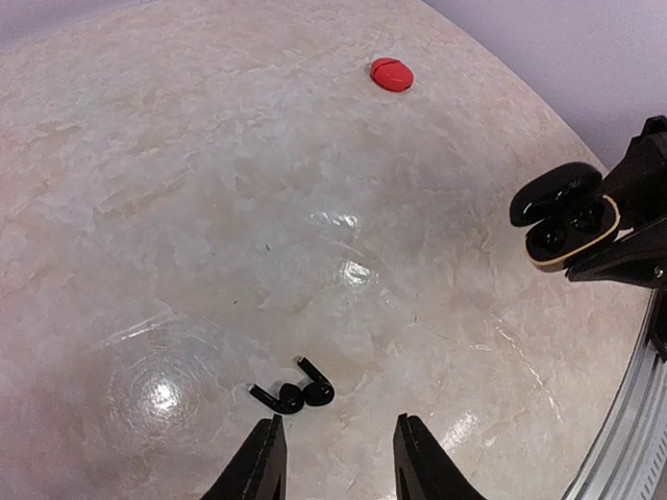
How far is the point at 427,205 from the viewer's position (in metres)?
0.31

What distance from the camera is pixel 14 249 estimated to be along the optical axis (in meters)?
0.19

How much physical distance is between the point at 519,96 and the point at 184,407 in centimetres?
58.7

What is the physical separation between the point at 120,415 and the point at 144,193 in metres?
0.15

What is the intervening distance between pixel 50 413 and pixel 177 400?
0.08m

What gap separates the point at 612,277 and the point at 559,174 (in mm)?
74

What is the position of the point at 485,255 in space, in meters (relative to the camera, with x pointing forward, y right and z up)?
(0.301, 0.130, -0.004)

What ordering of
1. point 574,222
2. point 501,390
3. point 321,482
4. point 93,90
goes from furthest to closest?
point 93,90 > point 501,390 > point 321,482 > point 574,222

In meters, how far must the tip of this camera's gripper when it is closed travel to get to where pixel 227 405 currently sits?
0.12

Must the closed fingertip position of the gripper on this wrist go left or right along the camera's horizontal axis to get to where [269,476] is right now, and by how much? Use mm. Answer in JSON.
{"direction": "left", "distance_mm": 17}

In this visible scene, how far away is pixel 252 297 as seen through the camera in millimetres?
228

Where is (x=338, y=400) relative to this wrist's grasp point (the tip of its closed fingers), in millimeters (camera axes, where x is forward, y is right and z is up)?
(117, 1, -40)

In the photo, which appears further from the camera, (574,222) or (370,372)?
(370,372)

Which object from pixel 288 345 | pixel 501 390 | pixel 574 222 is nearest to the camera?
pixel 574 222

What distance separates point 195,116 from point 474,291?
0.28 m

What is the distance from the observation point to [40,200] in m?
0.21

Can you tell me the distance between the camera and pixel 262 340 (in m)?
0.22

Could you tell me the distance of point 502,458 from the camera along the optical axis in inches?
8.49

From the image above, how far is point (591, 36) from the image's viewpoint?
0.45m

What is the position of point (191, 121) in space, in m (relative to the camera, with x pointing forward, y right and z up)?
(0.285, -0.122, 0.110)

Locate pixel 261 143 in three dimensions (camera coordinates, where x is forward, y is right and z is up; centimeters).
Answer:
(29.3, -6.1, 8.9)

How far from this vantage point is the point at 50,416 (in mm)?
154

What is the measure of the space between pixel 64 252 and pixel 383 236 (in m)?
0.23

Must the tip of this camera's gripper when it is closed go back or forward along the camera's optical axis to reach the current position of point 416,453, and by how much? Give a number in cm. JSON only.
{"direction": "back", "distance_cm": 2.1}

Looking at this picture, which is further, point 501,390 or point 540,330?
point 540,330

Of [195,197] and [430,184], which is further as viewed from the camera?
[430,184]

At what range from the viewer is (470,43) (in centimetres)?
54.4
